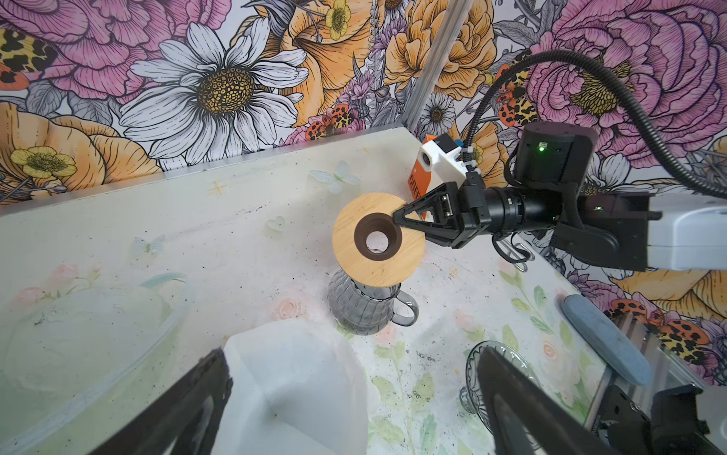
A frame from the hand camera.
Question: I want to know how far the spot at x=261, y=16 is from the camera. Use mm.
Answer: 430 mm

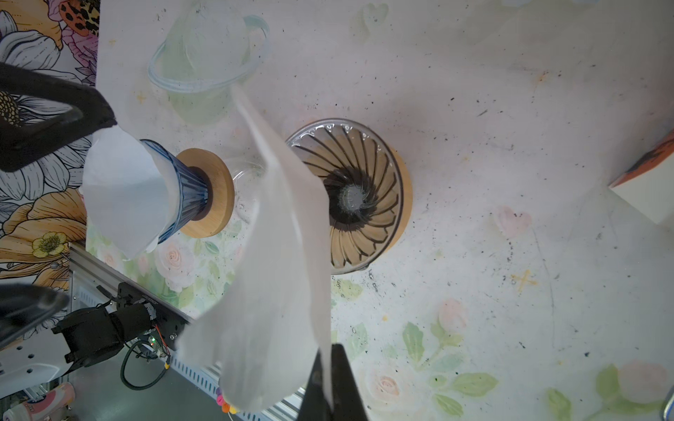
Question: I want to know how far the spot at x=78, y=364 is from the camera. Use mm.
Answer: 373 mm

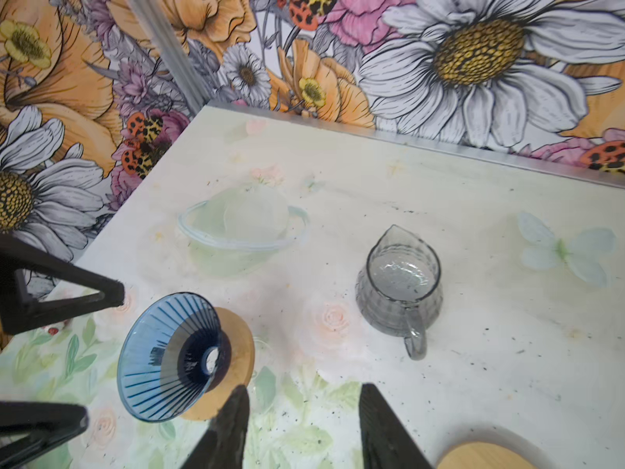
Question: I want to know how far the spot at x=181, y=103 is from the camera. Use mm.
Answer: 705 mm

